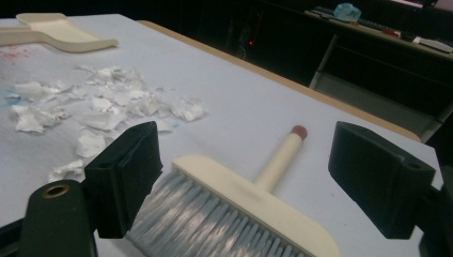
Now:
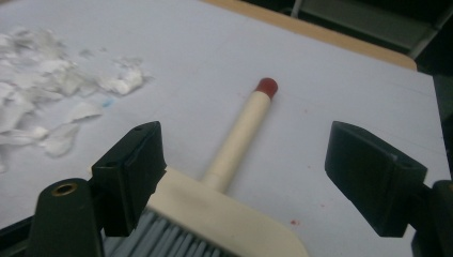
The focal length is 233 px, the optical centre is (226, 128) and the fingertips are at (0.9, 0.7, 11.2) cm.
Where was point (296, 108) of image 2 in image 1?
[322, 152]
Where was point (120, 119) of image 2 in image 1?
[185, 137]
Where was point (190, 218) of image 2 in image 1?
[247, 205]
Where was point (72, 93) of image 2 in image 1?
[151, 114]
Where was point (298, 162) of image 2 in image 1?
[324, 190]
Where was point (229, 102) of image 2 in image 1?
[268, 138]
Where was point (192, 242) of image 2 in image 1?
[247, 224]
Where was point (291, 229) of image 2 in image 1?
[325, 229]
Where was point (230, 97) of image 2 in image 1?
[269, 136]
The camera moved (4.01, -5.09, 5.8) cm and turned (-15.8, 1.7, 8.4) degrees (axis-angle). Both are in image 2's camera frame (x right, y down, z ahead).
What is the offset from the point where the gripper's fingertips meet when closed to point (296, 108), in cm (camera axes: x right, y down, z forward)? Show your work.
In image 1: (322, 152)
Lens distortion: small
Corrected for the turn = (322, 152) rotated by (15.8, -1.7, -8.4) degrees = (313, 74)
Parallax in y = 74 - 108 = -34 px
Pixels from centre = 74 - 128 = -54 px
Depth = (focal length · move down - pixels from centre · move ahead) / parallax = (233 · (-5.09) - (-54) · 5.8) / (-34) = (-1185.97 - (-313.2)) / (-34) = -872.77 / (-34) = 25.7 cm
Right of the camera = (x - centre x) · depth / focal length = (296 - 226) · 25.7 / 233 = 7.7 cm
Down from the camera = (y - centre y) · depth / focal length = (108 - 128) · 25.7 / 233 = -2.2 cm
From the fingertips = (right, down, depth) - fingertips = (7.7, -2.2, 25.7) - (0.9, 0.7, 11.2) = (6.8, -2.9, 14.5) cm
Between the fingers? no
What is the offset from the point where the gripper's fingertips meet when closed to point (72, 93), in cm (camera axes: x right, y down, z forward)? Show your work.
In image 1: (151, 114)
Lens distortion: small
Corrected for the turn = (151, 114) rotated by (15.8, -1.7, -8.4) degrees = (133, 59)
Parallax in x = 133 - 72 = 61 px
Pixels from centre = 133 - 226 = -93 px
Depth = (focal length · move right - pixels from centre · move ahead) / parallax = (233 · 4.01 - (-93) · 5.8) / 61 = (934.33 - (-539.4)) / 61 = 1473.73 / 61 = 24.2 cm
Right of the camera ≈ -16.2 cm
Down from the camera ≈ -3.6 cm
From the fingertips = (right, down, depth) - fingertips = (-16.2, -3.6, 24.2) - (0.9, 0.7, 11.2) = (-17.1, -4.3, 13.0) cm
Between the fingers? no
